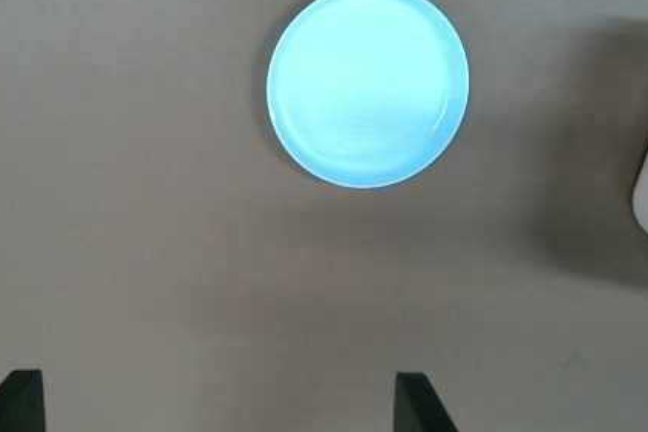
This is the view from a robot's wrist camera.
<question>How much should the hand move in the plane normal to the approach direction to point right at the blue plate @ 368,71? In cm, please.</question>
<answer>11.4 centimeters right and 13.0 centimeters up</answer>
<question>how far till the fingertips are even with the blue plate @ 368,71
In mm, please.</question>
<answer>402 millimeters</answer>
